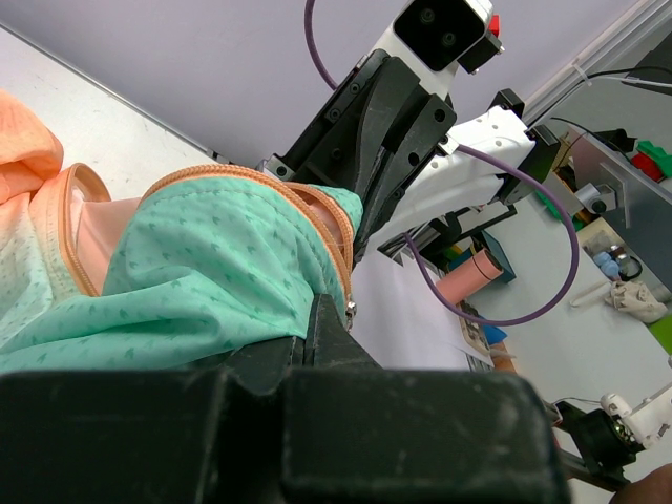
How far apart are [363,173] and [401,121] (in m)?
0.049

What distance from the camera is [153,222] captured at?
11.8 cm

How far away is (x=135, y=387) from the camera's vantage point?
0.112 ft

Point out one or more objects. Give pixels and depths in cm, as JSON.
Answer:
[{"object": "orange zipper", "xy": [341, 236], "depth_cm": 16.1}]

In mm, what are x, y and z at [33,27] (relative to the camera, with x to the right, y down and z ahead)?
(-398, -308, 551)

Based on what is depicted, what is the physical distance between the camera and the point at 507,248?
2.746 m

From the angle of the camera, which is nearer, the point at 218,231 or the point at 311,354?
the point at 311,354

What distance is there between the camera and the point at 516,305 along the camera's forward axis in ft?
8.166

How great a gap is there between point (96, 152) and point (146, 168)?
5.9cm

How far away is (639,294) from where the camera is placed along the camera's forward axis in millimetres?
1939

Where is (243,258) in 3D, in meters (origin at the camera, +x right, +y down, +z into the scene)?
(-0.022, 0.001, 0.109)

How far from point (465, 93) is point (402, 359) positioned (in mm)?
450

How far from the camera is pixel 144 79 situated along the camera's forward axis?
1.998ft

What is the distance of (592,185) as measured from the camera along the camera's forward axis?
2.600ft

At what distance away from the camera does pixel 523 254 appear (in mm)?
2630

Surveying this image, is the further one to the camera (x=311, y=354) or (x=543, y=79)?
(x=543, y=79)

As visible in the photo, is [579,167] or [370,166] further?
[579,167]

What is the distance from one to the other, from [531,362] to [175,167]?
2249 mm
